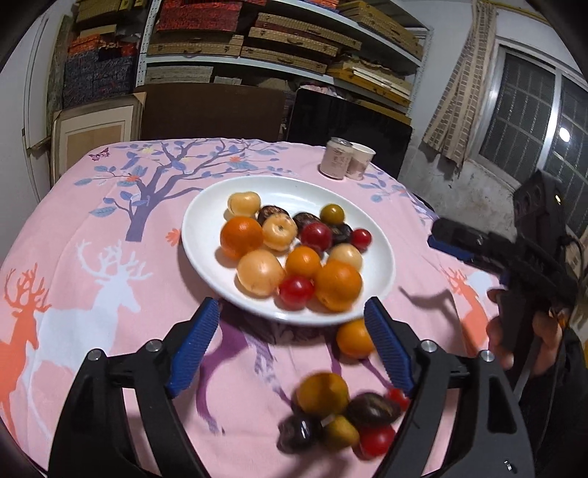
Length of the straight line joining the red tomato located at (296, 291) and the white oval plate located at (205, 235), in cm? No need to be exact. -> 12 centimeters or so.
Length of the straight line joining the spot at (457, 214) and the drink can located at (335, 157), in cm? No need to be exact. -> 134 centimeters or so.
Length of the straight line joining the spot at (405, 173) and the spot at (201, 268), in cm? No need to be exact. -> 190 centimeters or so.
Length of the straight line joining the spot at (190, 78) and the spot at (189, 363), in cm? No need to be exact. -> 140 centimeters or so.
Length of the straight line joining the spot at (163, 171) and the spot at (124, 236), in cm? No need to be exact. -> 18 centimeters or so.
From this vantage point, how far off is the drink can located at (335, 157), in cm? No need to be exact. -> Roughly 49 centimeters from the viewpoint.
